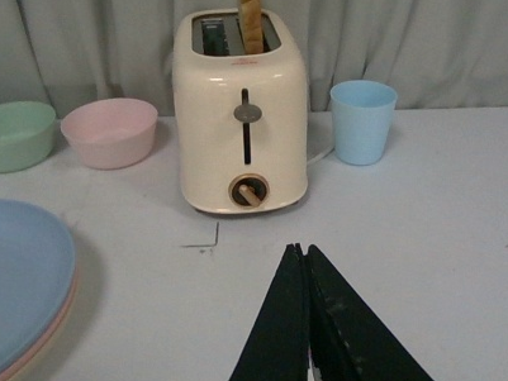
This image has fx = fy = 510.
the toaster maximum length (inches): 7.8
the toaster width (real) (inches): 4.9
the toaster observed depth (inches): 17.8
